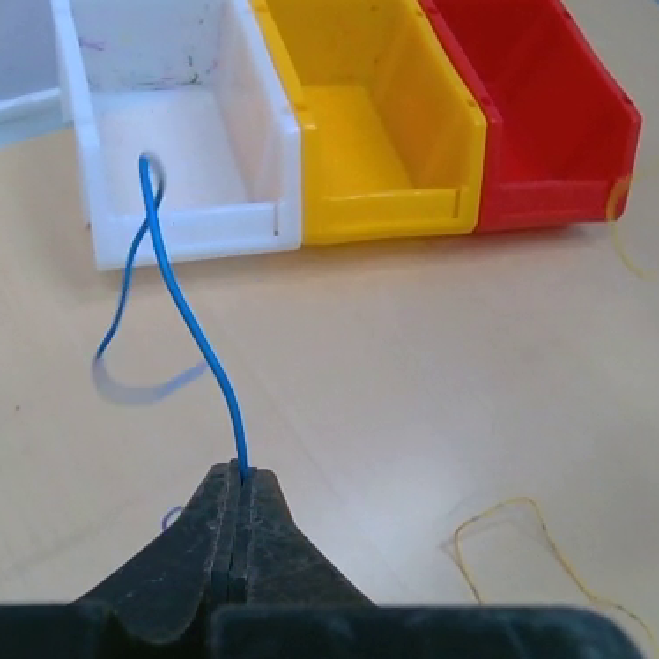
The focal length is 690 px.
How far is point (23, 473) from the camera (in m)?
0.345
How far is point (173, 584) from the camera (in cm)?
8.4
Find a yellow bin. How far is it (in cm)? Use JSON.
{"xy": [393, 125], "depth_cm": 49.6}
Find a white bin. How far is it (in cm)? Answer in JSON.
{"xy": [166, 69], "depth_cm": 47.2}
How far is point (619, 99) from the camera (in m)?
0.454
